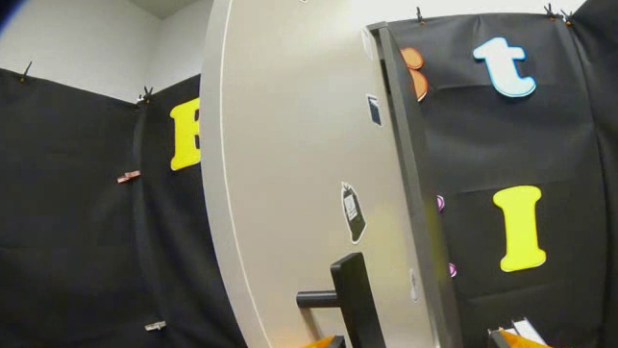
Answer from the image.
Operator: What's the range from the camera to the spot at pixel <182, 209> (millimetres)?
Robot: 1111
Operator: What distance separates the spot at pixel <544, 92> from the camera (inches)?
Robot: 31
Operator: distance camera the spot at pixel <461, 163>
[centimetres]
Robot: 88
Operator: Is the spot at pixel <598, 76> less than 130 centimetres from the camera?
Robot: Yes.
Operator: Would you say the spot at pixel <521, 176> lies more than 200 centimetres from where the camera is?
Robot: No.
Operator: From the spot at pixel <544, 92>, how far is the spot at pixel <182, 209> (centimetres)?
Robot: 134
